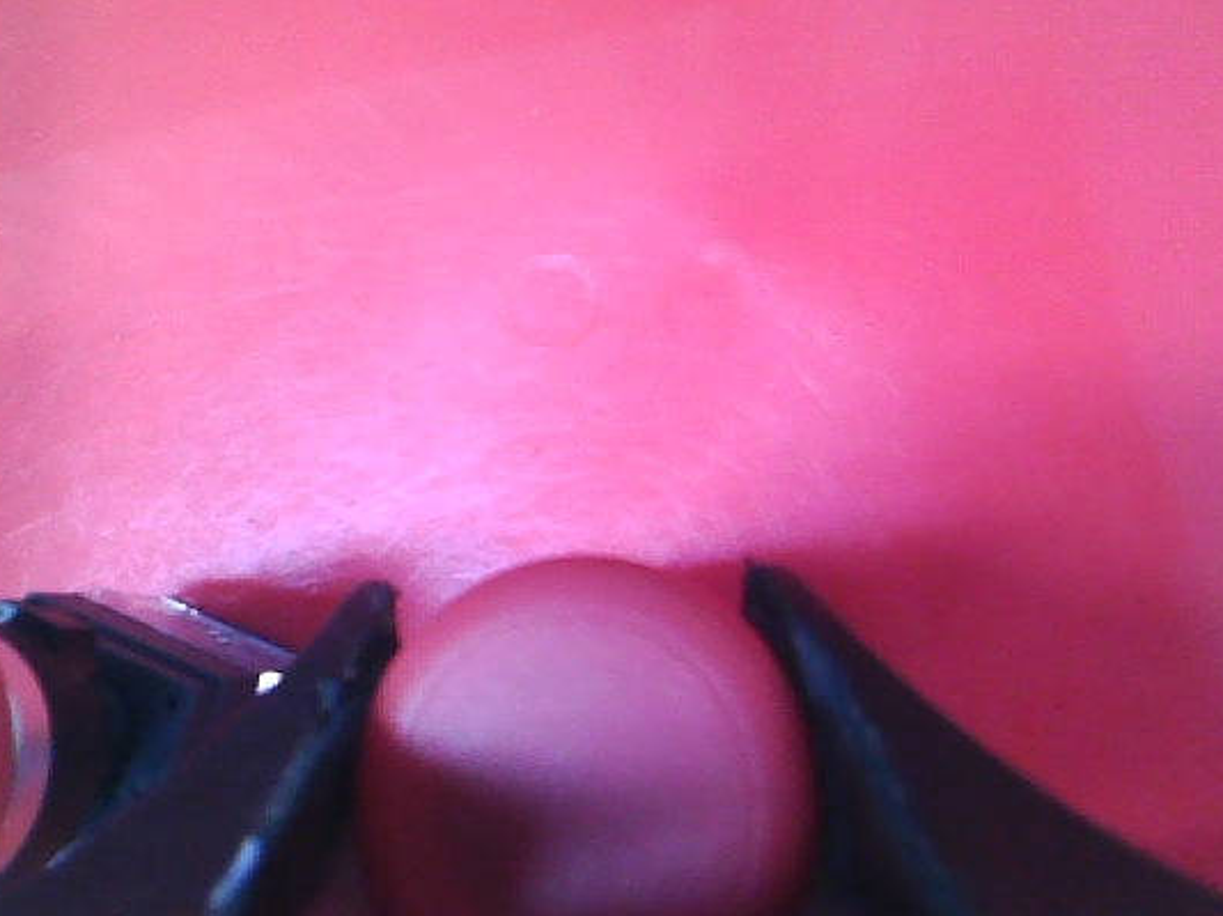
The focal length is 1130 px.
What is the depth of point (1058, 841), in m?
0.07
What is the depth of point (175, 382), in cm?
18.9
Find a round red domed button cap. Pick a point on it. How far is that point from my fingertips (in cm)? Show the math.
Where the fingertips would meet: pixel (593, 667), depth ≈ 11.7 cm
Round red domed button cap: pixel (588, 761), depth ≈ 8.6 cm
Forward = object depth − fingertip depth = 8.6 − 11.7 = -3.1 cm
Right of the fingertips ≈ -0.1 cm
Down from the fingertips ≈ -0.1 cm
Total distance = √(forward² + right² + down²) = √((-3.1)² + (-0.1)² + (-0.1)²) = 3.1 cm
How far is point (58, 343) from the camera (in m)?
0.20
